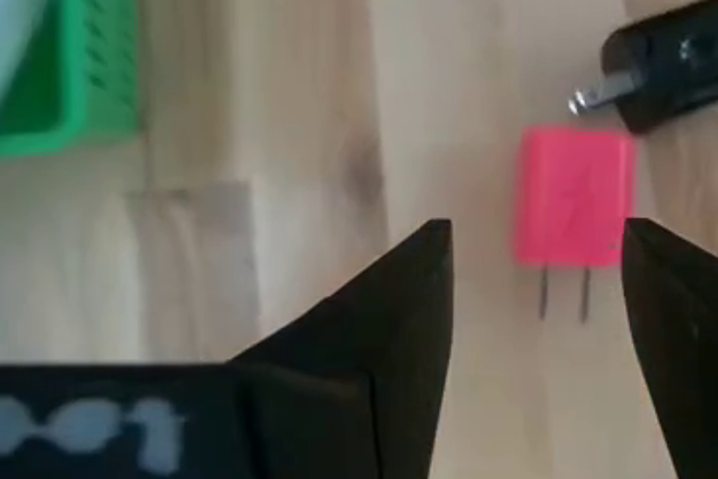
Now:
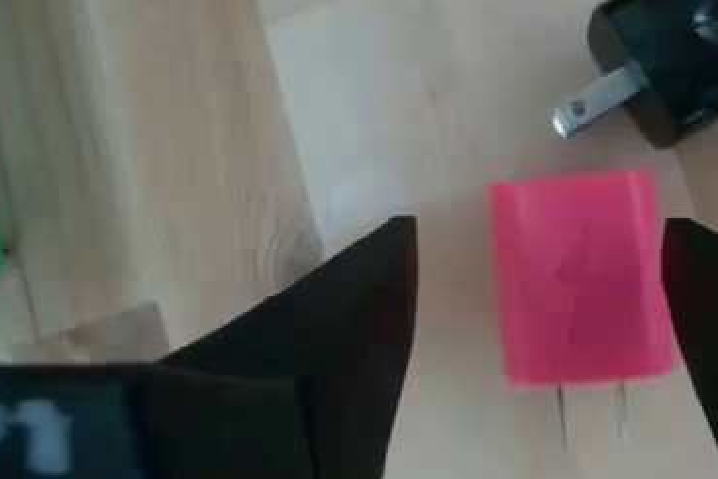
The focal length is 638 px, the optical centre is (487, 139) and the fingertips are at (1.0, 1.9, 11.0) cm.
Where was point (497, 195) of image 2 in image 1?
[527, 135]
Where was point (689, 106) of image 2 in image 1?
[664, 108]
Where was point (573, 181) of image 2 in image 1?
[584, 136]
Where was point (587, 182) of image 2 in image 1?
[593, 139]
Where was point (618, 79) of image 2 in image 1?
[623, 79]
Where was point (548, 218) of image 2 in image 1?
[561, 157]
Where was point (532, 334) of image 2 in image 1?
[537, 230]
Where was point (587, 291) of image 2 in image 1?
[582, 205]
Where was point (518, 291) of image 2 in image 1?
[536, 198]
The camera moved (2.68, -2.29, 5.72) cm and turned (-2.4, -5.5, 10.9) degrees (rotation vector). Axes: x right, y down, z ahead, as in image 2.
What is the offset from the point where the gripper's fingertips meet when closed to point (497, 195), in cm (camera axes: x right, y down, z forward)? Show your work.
Match in image 1: (527, 135)
Lens distortion: small
With the camera's turn undone = (527, 135) rotated by (2.4, 5.5, -10.9) degrees = (585, 95)
Shift in y = 95 - 195 = -100 px
Pixels from centre = 95 - 139 = -44 px
Depth = (focal length * move down - pixels from centre * move ahead) / shift = (638 * (-2.29) - (-44) * 5.72) / (-100) = (-1461.02 - (-251.68)) / (-100) = -1209.34 / (-100) = 12.1 cm
Right of the camera = (x - centre x) * depth / focal length = (497 - 487) * 12.1 / 638 = 0.2 cm
Down from the camera = (y - centre y) * depth / focal length = (195 - 139) * 12.1 / 638 = 1.1 cm
From the fingertips = (right, down, depth) - fingertips = (0.2, 1.1, 12.1) - (1.0, 1.9, 11.0) = (-0.8, -0.8, 1.1) cm
Would the fingertips close on that exact spot? maybe
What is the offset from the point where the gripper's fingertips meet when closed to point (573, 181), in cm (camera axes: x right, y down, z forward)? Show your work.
Match in image 1: (584, 136)
Lens distortion: small
With the camera's turn undone = (584, 136) rotated by (2.4, 5.5, -10.9) degrees = (643, 84)
Shift in y = 84 - 181 = -97 px
Pixels from centre = 84 - 139 = -55 px
Depth = (focal length * move down - pixels from centre * move ahead) / shift = (638 * (-2.29) - (-55) * 5.72) / (-97) = (-1461.02 - (-314.6)) / (-97) = -1146.42 / (-97) = 11.8 cm
Right of the camera = (x - centre x) * depth / focal length = (573 - 487) * 11.8 / 638 = 1.6 cm
Down from the camera = (y - centre y) * depth / focal length = (181 - 139) * 11.8 / 638 = 0.8 cm
From the fingertips = (right, down, depth) - fingertips = (1.6, 0.8, 11.8) - (1.0, 1.9, 11.0) = (0.6, -1.1, 0.8) cm
Would the fingertips close on that exact spot? maybe
